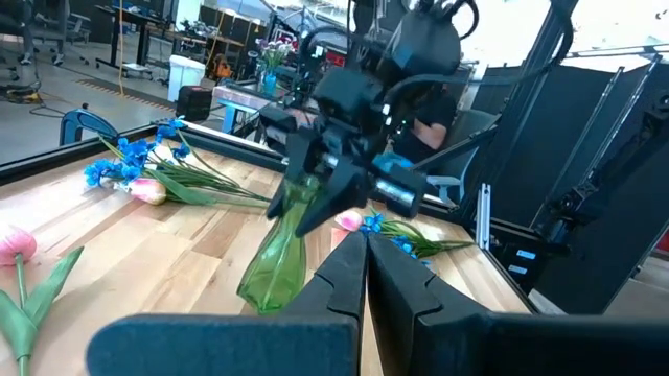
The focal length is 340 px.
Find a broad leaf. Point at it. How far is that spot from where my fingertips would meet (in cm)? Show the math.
Where the fingertips would meet: pixel (368, 250), depth ≈ 11.0 cm
Broad leaf: pixel (47, 290), depth ≈ 27.1 cm
Forward = object depth − fingertip depth = 27.1 − 11.0 = 16.1 cm
Right of the fingertips ≈ -24.4 cm
Down from the fingertips ≈ 6.2 cm
Straight-line distance = √(forward² + right² + down²) = √(16.1² + (-24.4)² + 6.2²) = 29.9 cm
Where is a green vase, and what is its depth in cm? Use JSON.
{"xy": [273, 280], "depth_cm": 27.9}
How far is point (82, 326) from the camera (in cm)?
26.9
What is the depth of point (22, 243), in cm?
30.1
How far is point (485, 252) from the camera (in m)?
0.679
